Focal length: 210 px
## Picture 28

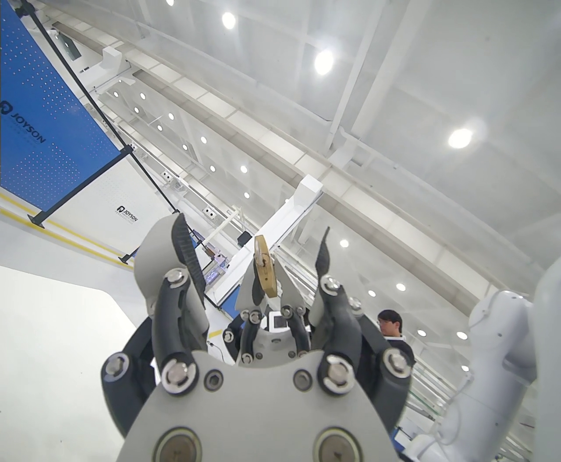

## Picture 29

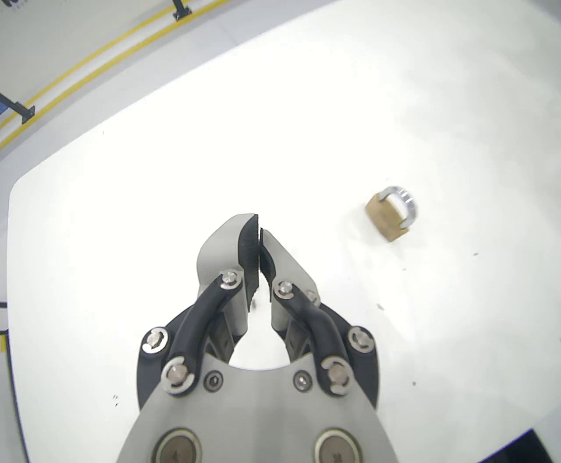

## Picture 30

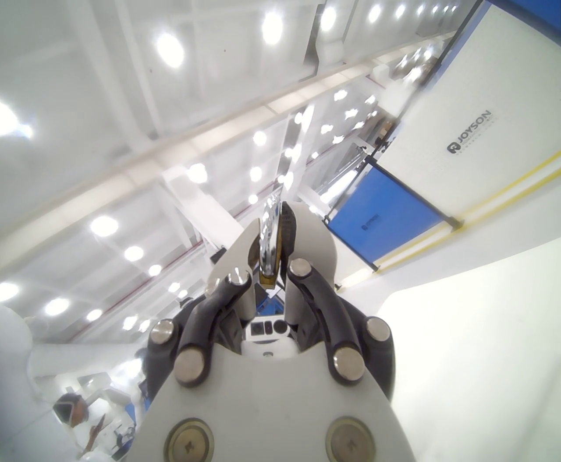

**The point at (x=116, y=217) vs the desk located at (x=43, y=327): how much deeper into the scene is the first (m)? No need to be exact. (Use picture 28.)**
2.3 m

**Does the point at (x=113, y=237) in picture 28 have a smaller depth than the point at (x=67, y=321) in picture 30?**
yes

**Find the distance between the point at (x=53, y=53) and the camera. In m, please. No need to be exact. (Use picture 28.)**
1.3 m

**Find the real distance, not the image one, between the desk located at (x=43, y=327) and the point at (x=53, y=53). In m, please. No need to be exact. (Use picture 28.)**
2.0 m

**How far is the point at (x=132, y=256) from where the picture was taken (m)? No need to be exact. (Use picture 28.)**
3.3 m

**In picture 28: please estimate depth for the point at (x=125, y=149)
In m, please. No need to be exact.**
2.1 m

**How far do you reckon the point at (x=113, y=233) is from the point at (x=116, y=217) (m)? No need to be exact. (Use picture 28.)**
0.3 m

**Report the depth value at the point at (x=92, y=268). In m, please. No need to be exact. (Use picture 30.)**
3.6 m

